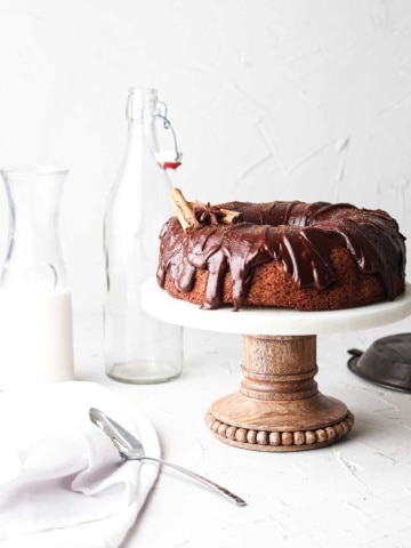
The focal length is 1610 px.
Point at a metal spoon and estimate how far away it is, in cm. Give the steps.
Position in the image: (138, 452)
Edge pixels: (90, 418), (246, 505)
Span in pixels = √((246 − 90)² + (505 − 418)²) = 179 px
Physical span ≈ 16.1 cm
Depth = focal length × physical span / span in pixels = 1610 × 16.1 / 179 = 144.8 cm
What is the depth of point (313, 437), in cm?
149.2
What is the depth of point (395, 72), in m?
2.097
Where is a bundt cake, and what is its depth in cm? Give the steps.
Position in the image: (283, 256)
Edge pixels: (160, 256), (404, 256)
Span in pixels = 404 − 160 = 244 px
Physical span ≈ 22.1 cm
Depth = focal length × physical span / span in pixels = 1610 × 22.1 / 244 = 145.8 cm
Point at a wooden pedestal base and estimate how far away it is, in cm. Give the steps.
Position in the image: (279, 400)
Edge pixels: (217, 400), (352, 414)
Span in pixels = √((352 − 217)² + (414 − 400)²) = 136 px
Physical span ≈ 12.8 cm
Depth = focal length × physical span / span in pixels = 1610 × 12.8 / 136 = 151.5 cm
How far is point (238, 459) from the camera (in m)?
1.477
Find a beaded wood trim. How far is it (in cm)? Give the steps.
Position in the image: (279, 436)
Edge pixels: (210, 429), (344, 435)
Span in pixels = √((344 − 210)² + (435 − 429)²) = 134 px
Physical span ≈ 12.4 cm
Depth = focal length × physical span / span in pixels = 1610 × 12.4 / 134 = 149.0 cm
